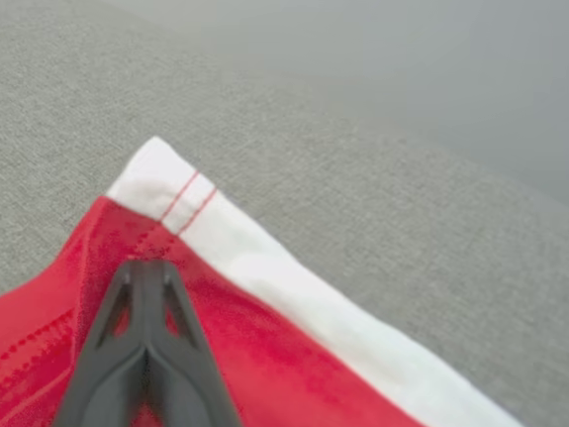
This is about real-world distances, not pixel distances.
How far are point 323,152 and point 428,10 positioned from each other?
1.089 feet

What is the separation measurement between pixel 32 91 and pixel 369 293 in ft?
0.623

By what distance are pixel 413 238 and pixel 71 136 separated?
151 millimetres

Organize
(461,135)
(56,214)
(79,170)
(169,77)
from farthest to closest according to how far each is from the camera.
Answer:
1. (461,135)
2. (169,77)
3. (79,170)
4. (56,214)

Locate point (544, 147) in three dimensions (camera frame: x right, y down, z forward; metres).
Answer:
(0.228, -0.059, 0.516)

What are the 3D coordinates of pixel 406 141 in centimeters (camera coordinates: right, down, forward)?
(5.9, -3.7, 27.8)

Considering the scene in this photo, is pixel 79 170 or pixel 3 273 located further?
pixel 79 170

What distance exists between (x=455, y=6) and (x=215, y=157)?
0.369 metres

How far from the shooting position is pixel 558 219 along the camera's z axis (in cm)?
24.9

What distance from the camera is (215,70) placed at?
301 mm

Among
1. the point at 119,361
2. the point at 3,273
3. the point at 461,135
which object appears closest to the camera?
the point at 119,361

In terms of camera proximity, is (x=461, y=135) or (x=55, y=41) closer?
(x=55, y=41)

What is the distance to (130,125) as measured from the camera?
0.226 meters

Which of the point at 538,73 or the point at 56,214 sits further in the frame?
the point at 538,73

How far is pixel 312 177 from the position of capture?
0.224 meters

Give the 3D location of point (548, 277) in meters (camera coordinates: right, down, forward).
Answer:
(0.095, 0.024, 0.208)

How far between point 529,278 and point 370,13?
0.408m

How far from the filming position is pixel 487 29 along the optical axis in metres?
0.496

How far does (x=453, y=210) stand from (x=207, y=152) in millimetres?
107

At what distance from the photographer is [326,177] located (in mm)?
227

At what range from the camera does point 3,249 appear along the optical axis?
15.1 centimetres

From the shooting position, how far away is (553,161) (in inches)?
20.41

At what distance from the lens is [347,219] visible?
206 mm
